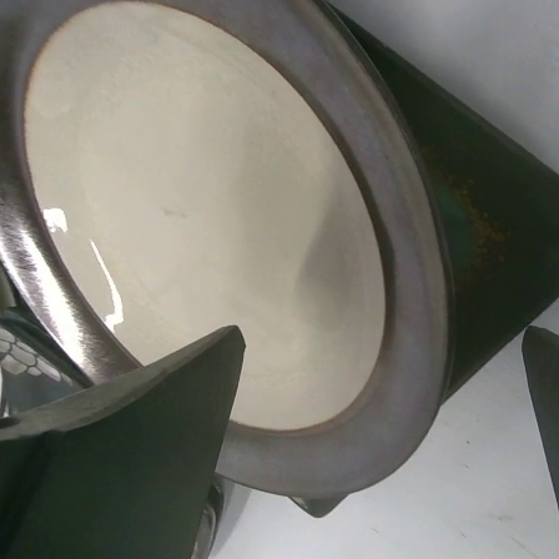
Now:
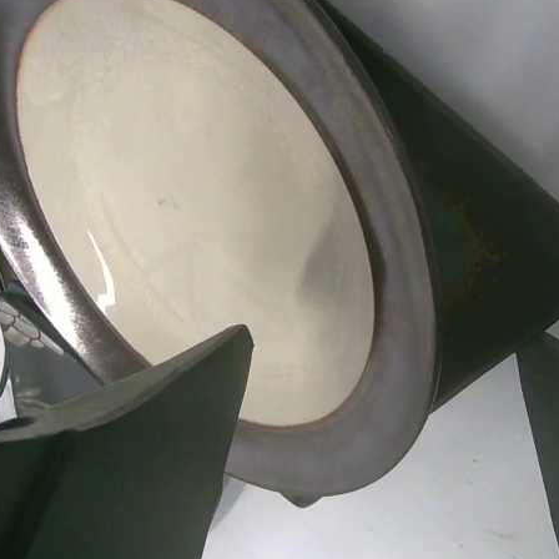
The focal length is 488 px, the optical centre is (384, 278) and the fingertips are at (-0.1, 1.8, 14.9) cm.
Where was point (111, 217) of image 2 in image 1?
[117, 235]
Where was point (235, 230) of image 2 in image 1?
[238, 235]
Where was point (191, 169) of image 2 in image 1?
[195, 177]
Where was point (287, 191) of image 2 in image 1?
[292, 188]
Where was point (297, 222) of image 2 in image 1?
[302, 217]
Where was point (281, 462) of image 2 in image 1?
[295, 466]
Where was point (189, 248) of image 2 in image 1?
[194, 259]
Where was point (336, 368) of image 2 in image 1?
[347, 363]
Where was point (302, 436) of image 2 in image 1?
[315, 436]
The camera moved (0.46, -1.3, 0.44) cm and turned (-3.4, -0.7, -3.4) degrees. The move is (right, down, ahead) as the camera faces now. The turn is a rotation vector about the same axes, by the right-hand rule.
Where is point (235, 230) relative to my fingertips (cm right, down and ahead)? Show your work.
In image 1: (238, 235)
Lens distortion: small
Corrected for the turn = (238, 235) rotated by (3.4, 0.7, 3.4) degrees = (247, 197)
Shift in y = 197 - 230 = -33 px
Pixels from centre = 197 - 278 = -81 px
Depth = (focal length · move down - pixels from centre · move ahead) / shift = (488 · (-1.3) - (-81) · 0.44) / (-33) = (-634.4 - (-35.64)) / (-33) = -598.76 / (-33) = 18.1 cm
Right of the camera = (x - centre x) · depth / focal length = (235 - 384) · 18.1 / 488 = -5.5 cm
Down from the camera = (y - centre y) · depth / focal length = (230 - 278) · 18.1 / 488 = -1.8 cm
From the fingertips = (right, down, depth) - fingertips = (-5.5, -1.8, 18.1) - (-0.1, 1.8, 14.9) = (-5.4, -3.6, 3.2) cm
If I closed now, would that point be between the fingertips? no
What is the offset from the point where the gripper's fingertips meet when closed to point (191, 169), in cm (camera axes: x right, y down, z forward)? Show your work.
In image 1: (195, 177)
Lens distortion: small
Corrected for the turn = (195, 177) rotated by (3.4, 0.7, 3.4) degrees = (206, 136)
Shift in y = 136 - 169 = -33 px
Pixels from centre = 136 - 278 = -142 px
Depth = (focal length · move down - pixels from centre · move ahead) / shift = (488 · (-1.3) - (-142) · 0.44) / (-33) = (-634.4 - (-62.48)) / (-33) = -571.92 / (-33) = 17.3 cm
Right of the camera = (x - centre x) · depth / focal length = (191 - 384) · 17.3 / 488 = -6.8 cm
Down from the camera = (y - centre y) · depth / focal length = (169 - 278) · 17.3 / 488 = -3.9 cm
From the fingertips = (right, down, depth) - fingertips = (-6.8, -3.9, 17.3) - (-0.1, 1.8, 14.9) = (-6.7, -5.7, 2.4) cm
If I closed now, would that point be between the fingertips? no
